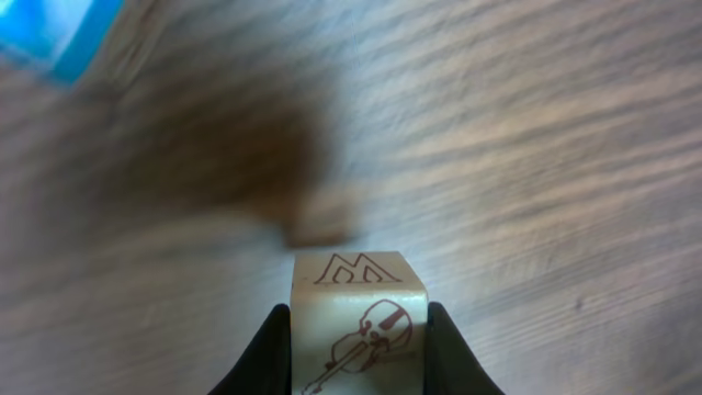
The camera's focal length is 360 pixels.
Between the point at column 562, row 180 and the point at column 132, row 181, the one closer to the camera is the point at column 132, row 181.
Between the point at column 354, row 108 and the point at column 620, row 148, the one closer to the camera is the point at column 354, row 108.
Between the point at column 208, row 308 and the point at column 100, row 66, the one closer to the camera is the point at column 100, row 66.
